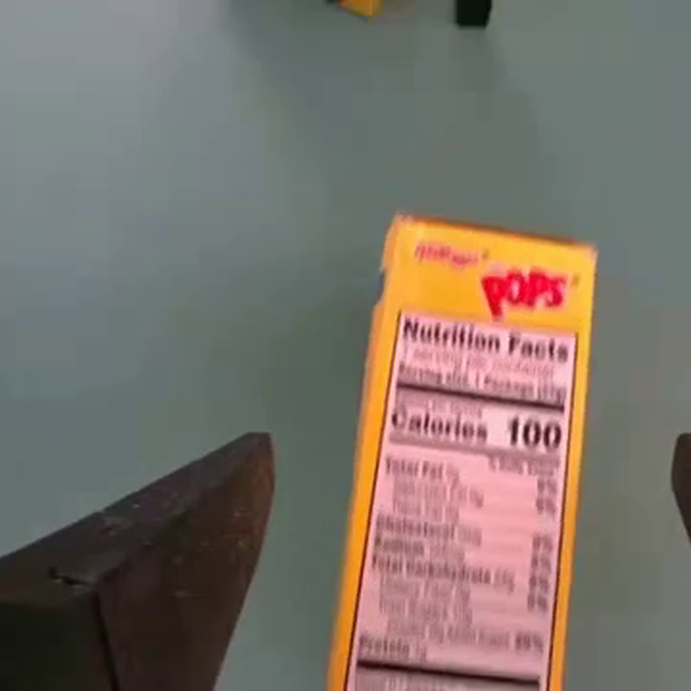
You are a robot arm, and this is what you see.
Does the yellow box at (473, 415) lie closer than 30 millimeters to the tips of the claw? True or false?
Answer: True
